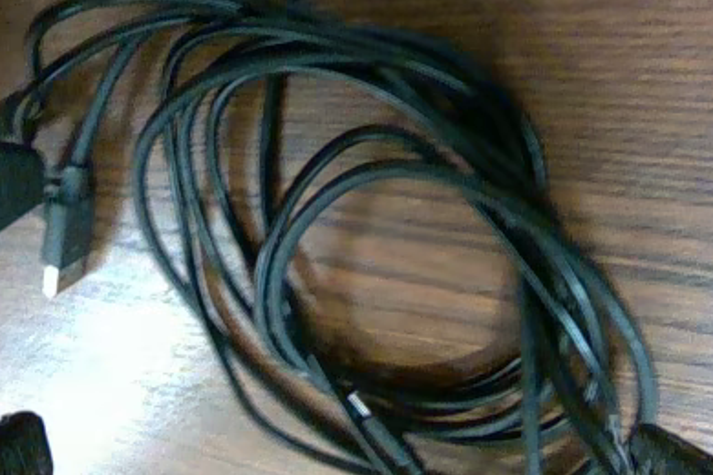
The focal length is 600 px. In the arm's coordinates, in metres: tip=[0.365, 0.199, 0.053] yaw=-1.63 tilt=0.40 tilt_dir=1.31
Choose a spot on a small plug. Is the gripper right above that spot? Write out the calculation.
Small plug: pixel (72, 200)
Going straight down, the gripper lands at: (435, 293)
Error right in the picture ~ -0.110 m
Error up in the picture ~ 0.013 m
Picture right, in the arm's axes = (cos(yaw), sin(yaw)) = (cos(-1.63), sin(-1.63)) = (-0.059, -0.998)
Picture up, in the arm's axes = (-sin(yaw), cos(yaw)) = (0.998, -0.059)
Move = error right * picture right + error up * picture up = -0.110 * (-0.059, -0.998) + 0.013 * (0.998, -0.059) = (0.019, 0.109) m
New position = tip + move = (0.365, 0.199) + (0.019, 0.109) = (0.384, 0.308) m
Distance to move = sqrt(0.019**2 + 0.109**2) = 0.111 m
Lined up (within 0.02 m)? 0.111 >= 0.02, so no
